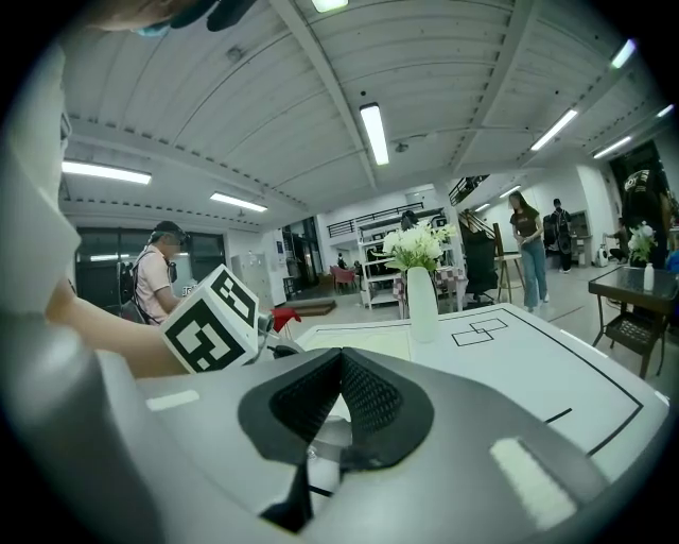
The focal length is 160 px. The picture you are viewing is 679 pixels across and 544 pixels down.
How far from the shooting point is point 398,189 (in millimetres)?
3308

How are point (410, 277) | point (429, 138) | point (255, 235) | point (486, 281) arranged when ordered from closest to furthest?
point (410, 277)
point (486, 281)
point (429, 138)
point (255, 235)

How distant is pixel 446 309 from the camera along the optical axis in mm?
2252

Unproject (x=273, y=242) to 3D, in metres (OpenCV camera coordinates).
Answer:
(-2.148, -0.841, 4.675)

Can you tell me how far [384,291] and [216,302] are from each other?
386.3 centimetres

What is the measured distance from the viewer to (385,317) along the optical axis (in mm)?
2668

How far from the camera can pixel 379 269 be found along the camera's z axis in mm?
3562

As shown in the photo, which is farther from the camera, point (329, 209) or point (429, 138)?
point (329, 209)

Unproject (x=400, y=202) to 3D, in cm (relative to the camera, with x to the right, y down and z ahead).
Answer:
(146.8, -171.9, 376.5)

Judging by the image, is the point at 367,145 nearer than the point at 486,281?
No

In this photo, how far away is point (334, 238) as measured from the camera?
4265 millimetres

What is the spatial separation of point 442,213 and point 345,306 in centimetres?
304.6

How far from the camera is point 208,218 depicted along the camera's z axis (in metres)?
3.211

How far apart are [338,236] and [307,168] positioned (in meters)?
1.996

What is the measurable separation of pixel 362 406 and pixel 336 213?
4.472 m

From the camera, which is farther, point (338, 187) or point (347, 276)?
point (347, 276)

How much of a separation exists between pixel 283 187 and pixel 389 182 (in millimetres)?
2353

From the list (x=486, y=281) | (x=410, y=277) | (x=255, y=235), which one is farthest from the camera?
(x=255, y=235)

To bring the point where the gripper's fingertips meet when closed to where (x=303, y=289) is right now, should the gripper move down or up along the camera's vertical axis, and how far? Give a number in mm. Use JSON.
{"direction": "down", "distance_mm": 520}

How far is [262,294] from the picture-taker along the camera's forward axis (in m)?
4.036

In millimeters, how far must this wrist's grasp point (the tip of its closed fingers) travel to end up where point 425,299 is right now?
350

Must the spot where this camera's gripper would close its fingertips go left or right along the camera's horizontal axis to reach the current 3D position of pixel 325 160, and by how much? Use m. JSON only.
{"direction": "left", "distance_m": 0.295}

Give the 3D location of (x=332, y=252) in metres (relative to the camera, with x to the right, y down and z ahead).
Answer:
(-0.276, -0.481, 4.316)

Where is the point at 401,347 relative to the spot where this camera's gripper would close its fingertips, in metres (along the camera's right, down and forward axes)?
(0.164, 0.155, 0.283)

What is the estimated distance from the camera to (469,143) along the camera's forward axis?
1.825 meters

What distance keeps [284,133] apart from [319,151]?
2.171 feet

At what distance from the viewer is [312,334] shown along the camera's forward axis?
0.604 meters
